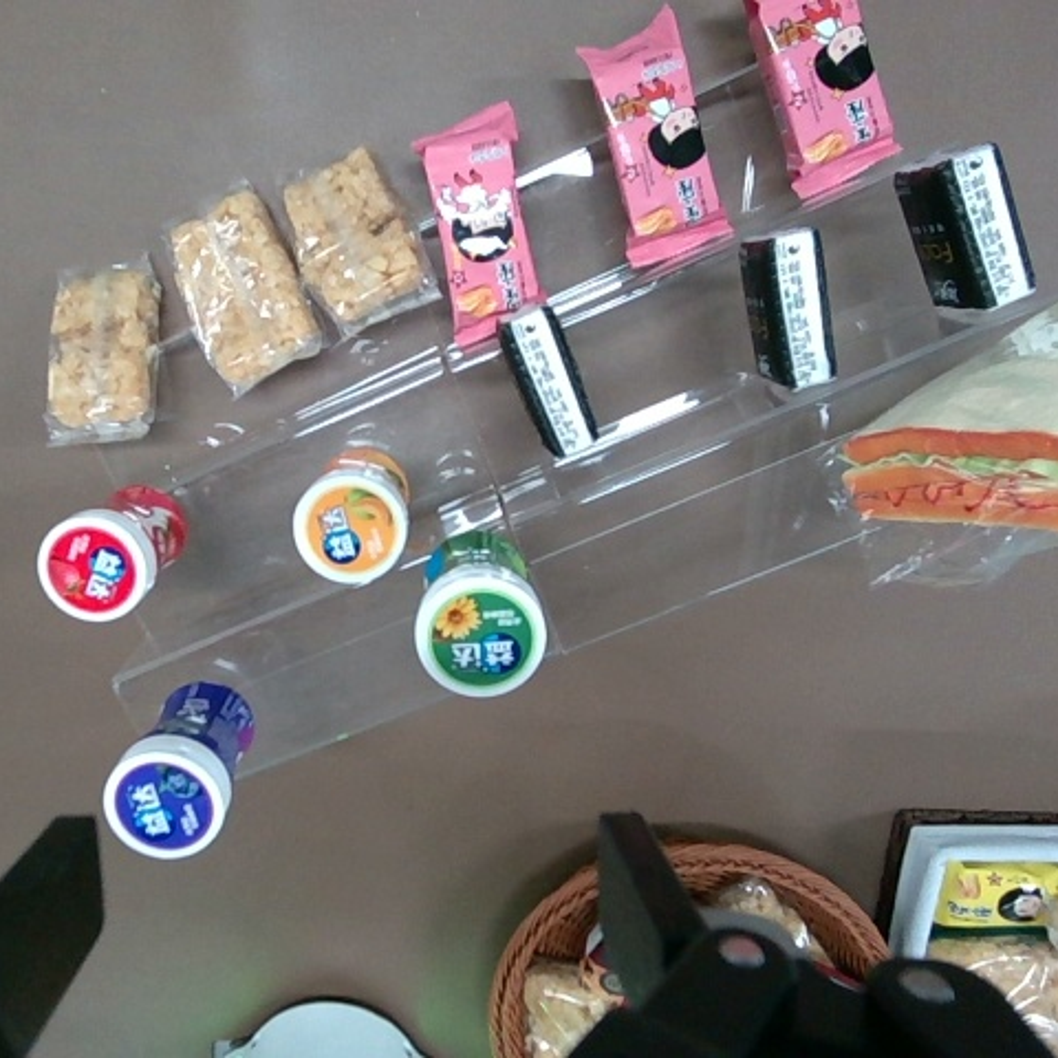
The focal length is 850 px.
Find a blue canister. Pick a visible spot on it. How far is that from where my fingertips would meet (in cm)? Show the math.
Where the fingertips would meet: pixel (357, 822), depth ≈ 15.5 cm
Blue canister: pixel (168, 787), depth ≈ 37.7 cm
Ahead = object depth - fingertip depth = 37.7 - 15.5 = 22.2 cm
Right of the fingertips ≈ -9.8 cm
Down from the fingertips ≈ 6.2 cm
Straight-line distance = √(ahead² + right² + down²) = √(22.2² + (-9.8)² + 6.2²) = 25.0 cm
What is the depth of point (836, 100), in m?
0.45
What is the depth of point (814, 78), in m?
0.45
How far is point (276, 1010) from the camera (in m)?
0.69
